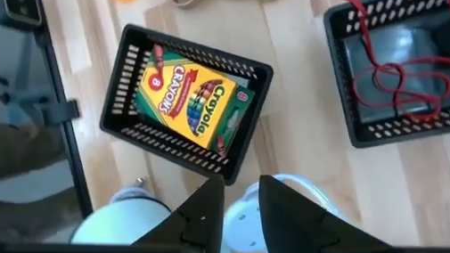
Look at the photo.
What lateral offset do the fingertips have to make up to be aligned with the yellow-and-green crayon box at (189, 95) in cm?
3.6 to the left

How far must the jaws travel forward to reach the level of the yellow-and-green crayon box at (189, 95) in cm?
18.9

